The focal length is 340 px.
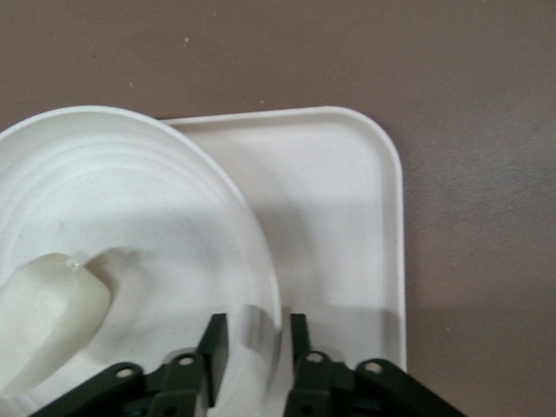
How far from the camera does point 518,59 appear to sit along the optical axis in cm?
15.3

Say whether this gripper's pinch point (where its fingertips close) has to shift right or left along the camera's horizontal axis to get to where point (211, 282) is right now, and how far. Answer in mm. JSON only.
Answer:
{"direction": "left", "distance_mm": 23}

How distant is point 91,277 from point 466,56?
210 mm

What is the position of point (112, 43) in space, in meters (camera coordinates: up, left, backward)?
(0.094, 0.095, -0.188)

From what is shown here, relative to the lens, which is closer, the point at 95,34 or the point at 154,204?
the point at 154,204

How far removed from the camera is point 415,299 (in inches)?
6.33

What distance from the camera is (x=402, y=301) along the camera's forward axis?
0.500 ft

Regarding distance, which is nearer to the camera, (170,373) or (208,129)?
(170,373)

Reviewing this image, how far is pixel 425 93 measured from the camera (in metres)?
0.160

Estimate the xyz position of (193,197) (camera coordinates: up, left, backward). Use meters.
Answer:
(0.006, 0.042, -0.163)

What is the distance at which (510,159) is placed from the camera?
0.154 meters

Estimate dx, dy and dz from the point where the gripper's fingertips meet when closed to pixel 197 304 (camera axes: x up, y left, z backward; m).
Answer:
(0.013, 0.030, -0.002)

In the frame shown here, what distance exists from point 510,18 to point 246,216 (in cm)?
15.3

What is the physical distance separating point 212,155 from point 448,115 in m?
0.117

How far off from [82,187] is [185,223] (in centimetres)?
5.8

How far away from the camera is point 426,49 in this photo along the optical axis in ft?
0.524

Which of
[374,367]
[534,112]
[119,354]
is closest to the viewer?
[374,367]

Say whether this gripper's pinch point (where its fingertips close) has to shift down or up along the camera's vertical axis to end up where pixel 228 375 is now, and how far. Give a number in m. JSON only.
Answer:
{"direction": "down", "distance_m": 0.021}

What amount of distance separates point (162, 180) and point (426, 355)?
0.502 ft

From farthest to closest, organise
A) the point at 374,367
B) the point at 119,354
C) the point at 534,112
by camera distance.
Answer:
the point at 119,354
the point at 534,112
the point at 374,367

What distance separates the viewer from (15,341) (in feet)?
0.464

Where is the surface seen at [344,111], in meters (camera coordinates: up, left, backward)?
(0.046, -0.030, -0.158)

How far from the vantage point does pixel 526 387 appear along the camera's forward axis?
0.501ft

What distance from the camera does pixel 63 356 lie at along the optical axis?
153mm

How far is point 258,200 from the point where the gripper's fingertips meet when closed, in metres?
0.065

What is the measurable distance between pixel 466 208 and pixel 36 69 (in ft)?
0.814

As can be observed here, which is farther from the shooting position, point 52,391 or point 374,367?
point 52,391
